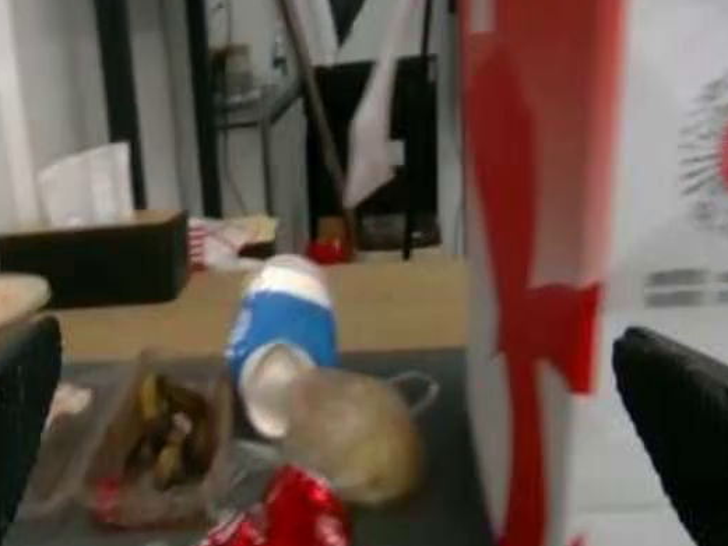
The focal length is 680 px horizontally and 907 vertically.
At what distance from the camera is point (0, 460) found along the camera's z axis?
9.2 centimetres

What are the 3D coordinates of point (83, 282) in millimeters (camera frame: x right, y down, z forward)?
(-351, 9, 807)

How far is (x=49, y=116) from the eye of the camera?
3.051 feet

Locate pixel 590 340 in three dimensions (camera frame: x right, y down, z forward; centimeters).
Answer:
(7.4, 1.7, 23.8)

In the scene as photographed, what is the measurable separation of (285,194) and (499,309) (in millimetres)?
2210

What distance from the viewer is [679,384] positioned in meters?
0.109

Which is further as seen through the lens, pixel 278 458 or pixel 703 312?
pixel 278 458

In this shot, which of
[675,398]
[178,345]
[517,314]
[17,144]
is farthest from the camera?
[17,144]

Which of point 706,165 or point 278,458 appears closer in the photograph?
point 706,165

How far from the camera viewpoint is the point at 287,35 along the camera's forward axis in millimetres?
2695

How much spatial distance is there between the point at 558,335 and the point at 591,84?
6.8cm

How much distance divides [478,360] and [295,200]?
2.335 m

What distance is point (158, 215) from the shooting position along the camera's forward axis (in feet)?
2.708

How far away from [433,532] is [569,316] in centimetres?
20.2

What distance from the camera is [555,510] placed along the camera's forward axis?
25.8 cm

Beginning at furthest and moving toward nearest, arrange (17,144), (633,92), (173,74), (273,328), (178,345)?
(173,74)
(17,144)
(178,345)
(273,328)
(633,92)

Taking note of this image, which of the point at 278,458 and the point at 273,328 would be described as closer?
the point at 278,458

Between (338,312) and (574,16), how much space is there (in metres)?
0.545

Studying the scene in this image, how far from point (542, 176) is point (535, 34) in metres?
0.039

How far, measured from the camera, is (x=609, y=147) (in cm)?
22.4

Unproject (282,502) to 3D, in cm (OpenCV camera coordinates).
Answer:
(-4.8, 9.9, 38.6)

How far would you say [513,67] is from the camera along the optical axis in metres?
0.284

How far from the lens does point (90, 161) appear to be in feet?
2.707
